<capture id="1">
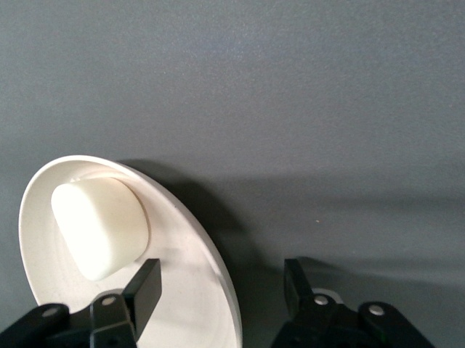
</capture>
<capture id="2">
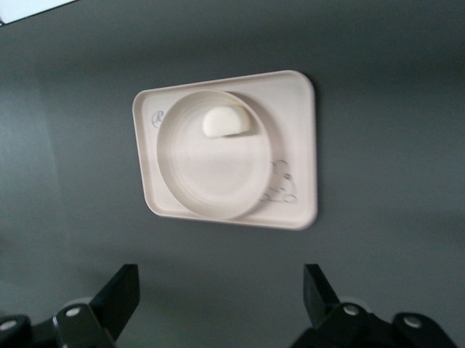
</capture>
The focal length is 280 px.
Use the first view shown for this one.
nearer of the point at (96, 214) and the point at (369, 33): The point at (369, 33)
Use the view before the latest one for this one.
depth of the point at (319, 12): 12.3 cm
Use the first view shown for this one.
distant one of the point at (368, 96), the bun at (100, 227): The bun at (100, 227)
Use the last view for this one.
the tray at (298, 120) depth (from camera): 37.7 cm
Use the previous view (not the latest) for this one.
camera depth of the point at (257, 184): 15.6 cm
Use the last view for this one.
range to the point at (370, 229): 37.3 cm
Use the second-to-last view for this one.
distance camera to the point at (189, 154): 16.9 cm
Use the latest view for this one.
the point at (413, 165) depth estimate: 33.7 cm
